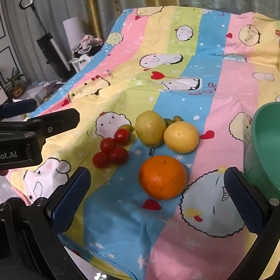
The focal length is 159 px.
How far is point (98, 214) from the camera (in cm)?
17.5
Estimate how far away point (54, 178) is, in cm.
21.4
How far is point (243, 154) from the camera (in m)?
0.21
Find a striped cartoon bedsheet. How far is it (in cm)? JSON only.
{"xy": [200, 79], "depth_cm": 41.8}
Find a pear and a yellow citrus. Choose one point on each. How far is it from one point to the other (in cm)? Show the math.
Pear: pixel (150, 129), depth ~ 26.6 cm
Yellow citrus: pixel (181, 137), depth ~ 24.6 cm
Offset in the image plane ~ 5.0 cm
Depth offset = 26.6 - 24.6 = 2.0 cm
Total distance = sqrt(offset in the image plane**2 + depth offset**2) = sqrt(5.0**2 + 2.0**2) = 5.4 cm
